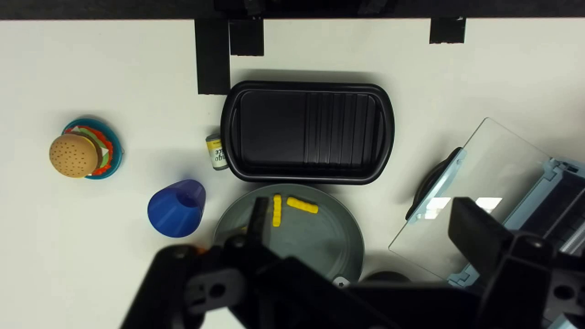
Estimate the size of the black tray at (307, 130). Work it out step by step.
True size ≈ 25.9 cm
Opposite edges: (221, 130), (393, 135)
Size in the image = √((393 - 221)² + (135 - 130)²) = 172 px
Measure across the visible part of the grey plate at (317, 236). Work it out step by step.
True size ≈ 22.9 cm
Opposite edges: (232, 204), (363, 248)
Size in the image = √((363 - 232)² + (248 - 204)²) = 138 px
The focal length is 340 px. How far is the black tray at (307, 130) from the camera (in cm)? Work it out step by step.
Distance = focal length × true size / size in the image = 340 × 25.9 / 172 = 51.2 cm
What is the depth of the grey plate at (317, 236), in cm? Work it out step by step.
Distance = focal length × true size / size in the image = 340 × 22.9 / 138 = 56.4 cm
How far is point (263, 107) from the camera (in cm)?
52.2
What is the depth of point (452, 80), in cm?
50.4
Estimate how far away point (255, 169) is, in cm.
54.2
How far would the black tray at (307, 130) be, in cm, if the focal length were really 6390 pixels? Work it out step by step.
Distance = focal length × true size / size in the image = 6390 × 25.9 / 172 = 962.2 cm
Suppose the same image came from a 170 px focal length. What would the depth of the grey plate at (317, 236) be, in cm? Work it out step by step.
Distance = focal length × true size / size in the image = 170 × 22.9 / 138 = 28.2 cm
